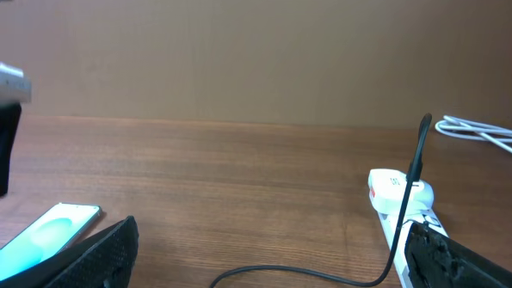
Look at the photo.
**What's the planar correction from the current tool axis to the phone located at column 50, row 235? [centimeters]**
26.2 to the left / 17.3 down

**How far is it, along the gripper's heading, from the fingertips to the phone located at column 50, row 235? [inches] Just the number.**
6.7

